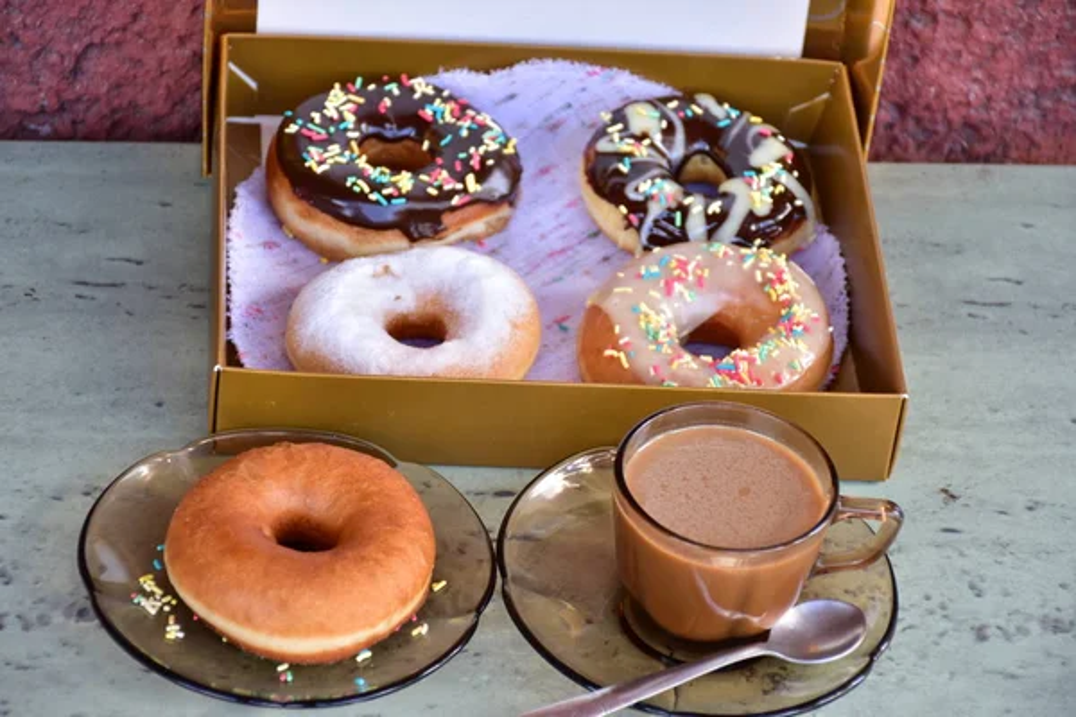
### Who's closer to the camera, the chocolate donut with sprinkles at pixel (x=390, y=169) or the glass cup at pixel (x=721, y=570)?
The glass cup, I think.

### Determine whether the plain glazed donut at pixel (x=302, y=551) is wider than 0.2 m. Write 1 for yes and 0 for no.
0

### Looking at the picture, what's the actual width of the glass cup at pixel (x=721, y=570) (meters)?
About 0.075 m across.

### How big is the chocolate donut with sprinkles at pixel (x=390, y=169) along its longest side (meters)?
I'd guess 0.103 m.

